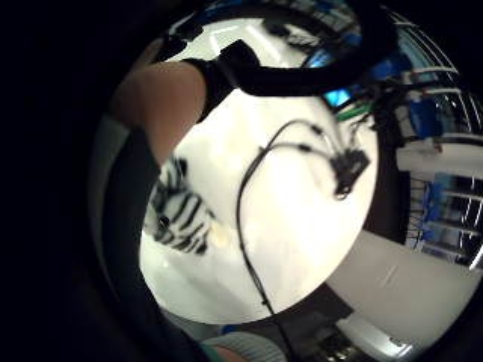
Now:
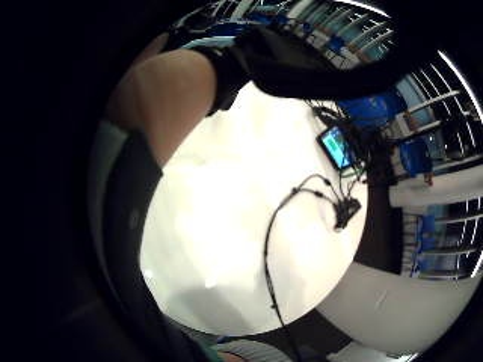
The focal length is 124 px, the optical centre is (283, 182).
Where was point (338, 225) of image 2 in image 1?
[341, 190]
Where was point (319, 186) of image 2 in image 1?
[303, 136]
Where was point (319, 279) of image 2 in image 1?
[317, 263]
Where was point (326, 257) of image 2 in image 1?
[326, 234]
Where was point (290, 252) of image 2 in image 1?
[271, 233]
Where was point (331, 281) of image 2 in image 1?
[334, 263]
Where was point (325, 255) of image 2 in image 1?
[323, 232]
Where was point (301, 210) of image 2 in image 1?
[279, 171]
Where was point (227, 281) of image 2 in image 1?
[199, 273]
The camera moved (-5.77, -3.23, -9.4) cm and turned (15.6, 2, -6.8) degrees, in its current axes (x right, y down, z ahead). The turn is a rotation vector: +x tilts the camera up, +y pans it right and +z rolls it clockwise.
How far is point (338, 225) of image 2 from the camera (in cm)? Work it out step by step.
Same point in image 1: (341, 190)
Lens distortion: too large to triangulate
Estimated depth ≈ 31.4 cm
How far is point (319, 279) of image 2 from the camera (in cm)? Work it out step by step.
Same point in image 1: (317, 263)
Lens distortion: too large to triangulate
Estimated depth ≈ 27.1 cm
